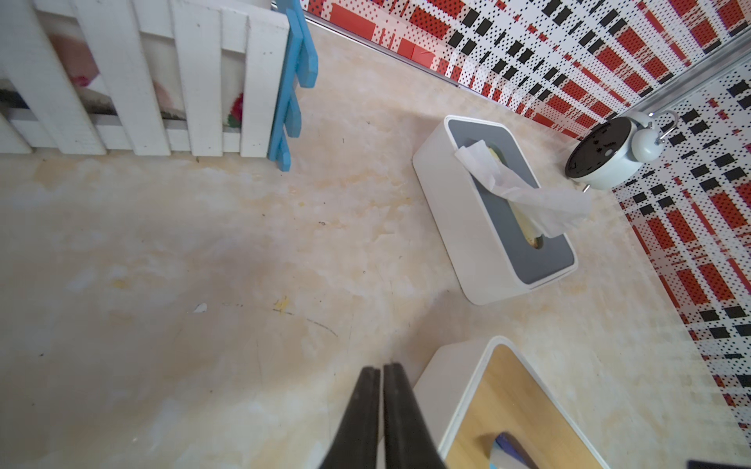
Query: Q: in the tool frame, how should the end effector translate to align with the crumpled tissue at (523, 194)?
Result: Right by 12.5 centimeters / up by 1.2 centimeters.
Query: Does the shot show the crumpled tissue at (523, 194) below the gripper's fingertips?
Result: No.
